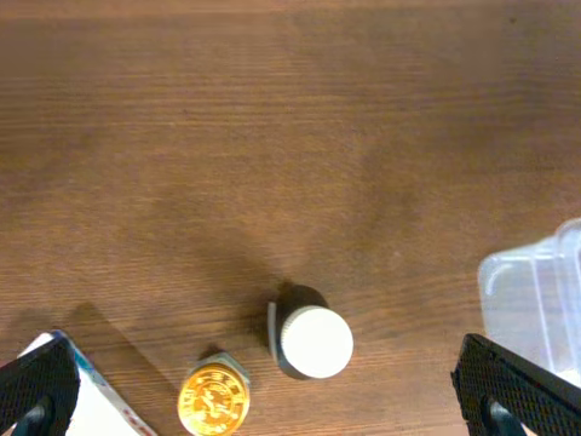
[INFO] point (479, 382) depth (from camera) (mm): 88
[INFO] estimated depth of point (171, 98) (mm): 309
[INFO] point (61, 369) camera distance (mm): 86
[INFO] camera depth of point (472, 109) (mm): 335
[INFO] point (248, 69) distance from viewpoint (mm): 322
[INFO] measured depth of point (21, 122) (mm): 292
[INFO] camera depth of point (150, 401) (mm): 260
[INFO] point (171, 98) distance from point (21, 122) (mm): 117
